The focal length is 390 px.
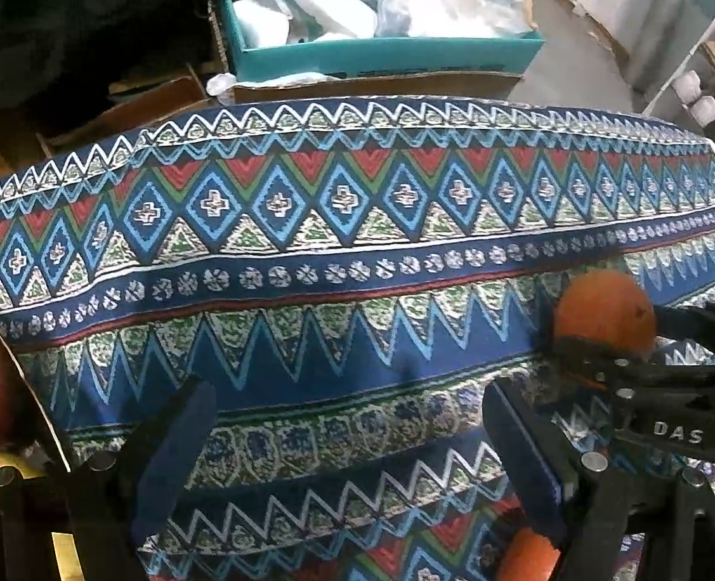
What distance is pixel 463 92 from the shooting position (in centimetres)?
39.6

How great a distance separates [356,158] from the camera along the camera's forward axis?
21.4 centimetres

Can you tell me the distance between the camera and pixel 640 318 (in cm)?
16.7

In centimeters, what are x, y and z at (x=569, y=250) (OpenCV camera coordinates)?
(14.6, -2.6, 23.8)

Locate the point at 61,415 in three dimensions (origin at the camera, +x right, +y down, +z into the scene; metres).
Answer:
(-0.149, 0.066, 0.148)

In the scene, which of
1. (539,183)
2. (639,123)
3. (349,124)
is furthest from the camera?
(639,123)

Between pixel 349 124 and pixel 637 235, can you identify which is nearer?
pixel 349 124

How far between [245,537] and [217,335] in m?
0.090

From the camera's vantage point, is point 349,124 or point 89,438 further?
point 349,124

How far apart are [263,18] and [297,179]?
0.903ft

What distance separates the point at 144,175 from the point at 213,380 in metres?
0.117

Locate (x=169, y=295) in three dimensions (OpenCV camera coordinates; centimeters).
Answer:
(-8.7, 0.3, 16.6)

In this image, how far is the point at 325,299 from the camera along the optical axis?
0.621ft

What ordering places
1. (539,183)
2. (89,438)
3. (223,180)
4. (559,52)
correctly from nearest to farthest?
(89,438) < (223,180) < (539,183) < (559,52)

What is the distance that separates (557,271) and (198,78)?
577 millimetres

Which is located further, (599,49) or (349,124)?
(599,49)

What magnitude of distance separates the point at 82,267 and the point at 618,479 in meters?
0.241

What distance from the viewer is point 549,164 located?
243mm

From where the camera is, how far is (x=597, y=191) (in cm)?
25.7

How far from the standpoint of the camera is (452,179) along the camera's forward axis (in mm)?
228

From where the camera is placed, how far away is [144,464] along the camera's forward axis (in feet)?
0.229

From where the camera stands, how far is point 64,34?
0.270m

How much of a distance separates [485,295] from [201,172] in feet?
0.563
